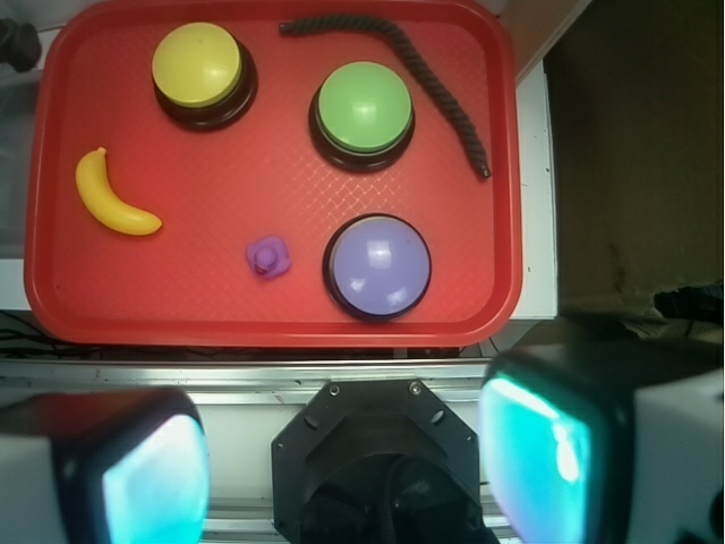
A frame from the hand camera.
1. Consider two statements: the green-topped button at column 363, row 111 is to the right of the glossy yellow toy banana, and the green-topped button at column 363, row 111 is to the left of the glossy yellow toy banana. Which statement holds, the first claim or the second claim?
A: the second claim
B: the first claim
B: the first claim
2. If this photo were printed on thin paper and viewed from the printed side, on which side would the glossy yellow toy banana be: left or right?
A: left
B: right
A: left
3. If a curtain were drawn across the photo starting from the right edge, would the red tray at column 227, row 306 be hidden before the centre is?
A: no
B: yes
A: no
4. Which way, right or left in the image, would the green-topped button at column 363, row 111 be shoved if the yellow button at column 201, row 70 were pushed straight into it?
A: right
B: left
A: right
